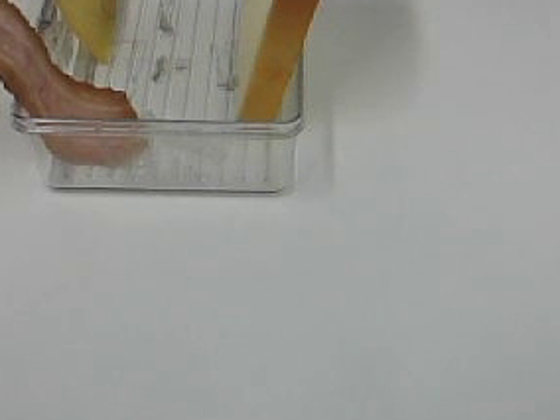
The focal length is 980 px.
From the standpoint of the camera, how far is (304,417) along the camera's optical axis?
0.39 m

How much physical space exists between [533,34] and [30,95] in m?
0.28

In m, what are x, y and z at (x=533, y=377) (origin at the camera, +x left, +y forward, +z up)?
(-0.104, 0.407, -0.069)

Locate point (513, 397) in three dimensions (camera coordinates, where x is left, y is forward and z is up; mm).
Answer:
(-95, 401, -76)

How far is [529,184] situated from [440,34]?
0.392ft

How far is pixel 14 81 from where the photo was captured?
0.44 metres

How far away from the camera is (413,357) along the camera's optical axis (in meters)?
0.41

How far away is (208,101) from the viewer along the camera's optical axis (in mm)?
521

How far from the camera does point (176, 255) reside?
0.45 m

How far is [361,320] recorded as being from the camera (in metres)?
0.43

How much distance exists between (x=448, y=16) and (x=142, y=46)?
0.17 meters

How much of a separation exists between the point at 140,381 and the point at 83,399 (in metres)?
0.02

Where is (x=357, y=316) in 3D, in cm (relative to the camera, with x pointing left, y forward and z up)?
(-3.4, 42.7, -4.6)

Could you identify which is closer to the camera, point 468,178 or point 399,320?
point 399,320

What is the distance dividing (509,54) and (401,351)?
20.9 centimetres

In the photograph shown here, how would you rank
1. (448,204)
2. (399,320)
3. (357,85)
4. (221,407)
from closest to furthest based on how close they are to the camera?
1. (221,407)
2. (399,320)
3. (448,204)
4. (357,85)

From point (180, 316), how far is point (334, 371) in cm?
7.2

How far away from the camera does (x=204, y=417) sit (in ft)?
1.29

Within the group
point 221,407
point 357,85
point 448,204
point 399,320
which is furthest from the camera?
point 357,85

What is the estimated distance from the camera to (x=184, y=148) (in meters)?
0.45

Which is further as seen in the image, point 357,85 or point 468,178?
point 357,85

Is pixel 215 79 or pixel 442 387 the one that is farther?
pixel 215 79

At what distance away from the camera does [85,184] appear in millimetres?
472
